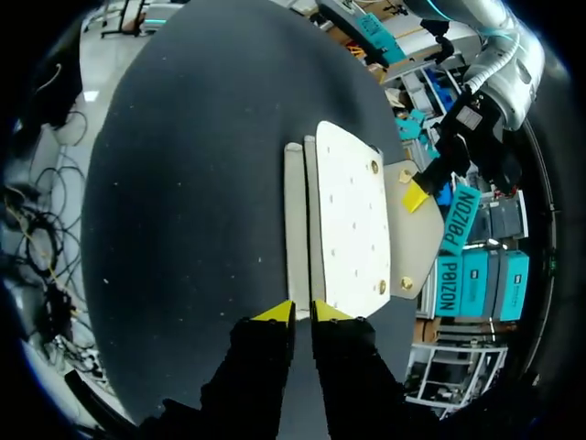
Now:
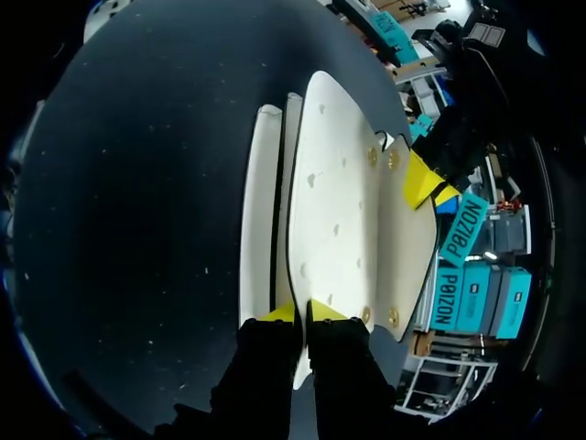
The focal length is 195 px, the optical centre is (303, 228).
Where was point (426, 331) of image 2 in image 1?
[432, 318]
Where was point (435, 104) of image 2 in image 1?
[426, 97]
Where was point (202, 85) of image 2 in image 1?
[240, 130]
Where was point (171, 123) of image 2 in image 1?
[226, 161]
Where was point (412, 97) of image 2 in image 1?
[403, 93]
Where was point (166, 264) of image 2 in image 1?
[235, 257]
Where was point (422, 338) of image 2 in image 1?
[429, 325]
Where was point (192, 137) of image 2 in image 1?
[242, 171]
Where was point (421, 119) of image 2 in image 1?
[414, 114]
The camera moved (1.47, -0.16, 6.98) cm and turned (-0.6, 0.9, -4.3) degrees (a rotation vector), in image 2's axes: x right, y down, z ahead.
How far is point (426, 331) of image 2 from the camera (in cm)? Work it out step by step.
In image 1: (432, 318)
Lens distortion: too large to triangulate
Depth ≈ 76.2 cm
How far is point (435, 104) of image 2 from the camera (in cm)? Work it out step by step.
In image 1: (426, 97)
Lens distortion: too large to triangulate
Depth ≈ 200.3 cm
